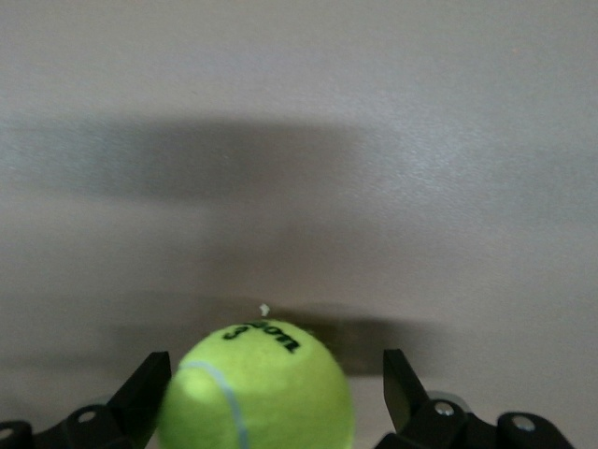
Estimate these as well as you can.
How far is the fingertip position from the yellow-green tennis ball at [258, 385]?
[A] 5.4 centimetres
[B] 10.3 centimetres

[A] 5.4 centimetres

